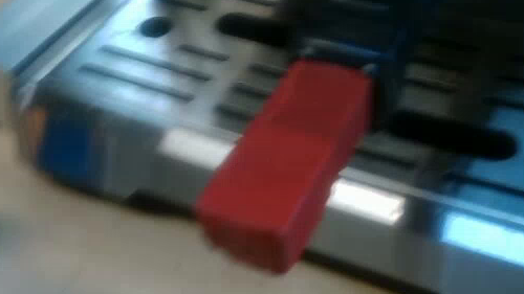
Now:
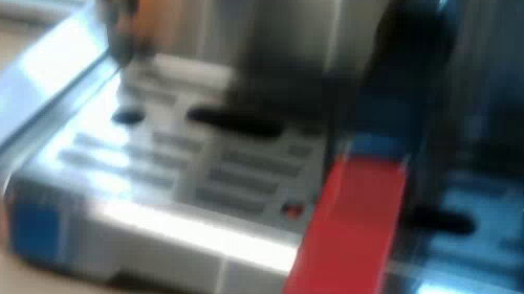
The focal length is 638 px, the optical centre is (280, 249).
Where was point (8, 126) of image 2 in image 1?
[36, 38]
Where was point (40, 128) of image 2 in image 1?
[66, 40]
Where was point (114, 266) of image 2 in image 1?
[134, 185]
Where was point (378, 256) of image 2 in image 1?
moved
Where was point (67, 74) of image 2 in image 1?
out of view
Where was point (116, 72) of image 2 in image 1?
out of view
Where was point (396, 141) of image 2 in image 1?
moved
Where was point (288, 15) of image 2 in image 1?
out of view
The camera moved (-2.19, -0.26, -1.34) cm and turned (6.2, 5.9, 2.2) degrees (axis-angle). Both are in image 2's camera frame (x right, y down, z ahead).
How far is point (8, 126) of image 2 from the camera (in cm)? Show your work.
Match in image 1: (36, 38)
Lens distortion: small
Without the rotation = (36, 38) rotated by (-6.2, -5.9, -2.2) degrees = (-41, 115)
Parallax in x = -41 - 8 = -49 px
Pixels from centre = -41 - 280 = -321 px
Depth = (focal length * move right - pixels from centre * move ahead) / parallax = (638 * (-2.19) - (-321) * (-1.34)) / (-49) = (-1397.22 - 430.14) / (-49) = -1827.36 / (-49) = 37.3 cm
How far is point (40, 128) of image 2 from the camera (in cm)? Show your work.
Match in image 1: (66, 40)
Lens distortion: small
Without the rotation = (66, 40) rotated by (-6.2, -5.9, -2.2) degrees = (-9, 117)
Parallax in x = -9 - 40 = -49 px
Pixels from centre = -9 - 280 = -289 px
Depth = (focal length * move right - pixels from centre * move ahead) / parallax = (638 * (-2.19) - (-289) * (-1.34)) / (-49) = (-1397.22 - 387.26) / (-49) = -1784.48 / (-49) = 36.4 cm
